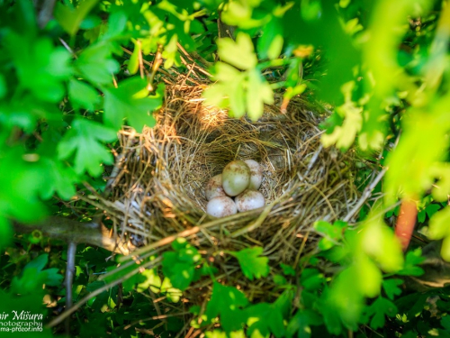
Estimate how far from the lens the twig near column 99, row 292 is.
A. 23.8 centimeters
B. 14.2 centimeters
A
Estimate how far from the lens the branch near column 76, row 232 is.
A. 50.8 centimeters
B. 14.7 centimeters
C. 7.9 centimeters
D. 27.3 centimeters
D
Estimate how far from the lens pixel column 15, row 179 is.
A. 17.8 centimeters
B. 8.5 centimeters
A
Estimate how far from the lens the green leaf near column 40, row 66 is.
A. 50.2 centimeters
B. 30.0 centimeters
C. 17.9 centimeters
C
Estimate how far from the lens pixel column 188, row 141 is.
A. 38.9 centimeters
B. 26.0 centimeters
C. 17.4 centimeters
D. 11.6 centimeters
A
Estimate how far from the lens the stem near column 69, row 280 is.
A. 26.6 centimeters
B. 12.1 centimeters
A
